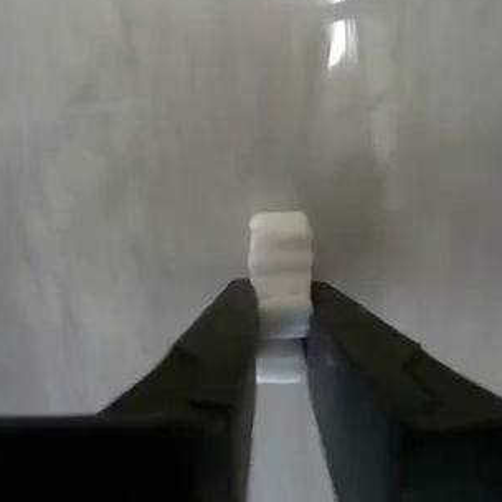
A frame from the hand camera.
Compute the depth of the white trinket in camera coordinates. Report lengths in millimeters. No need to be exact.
103
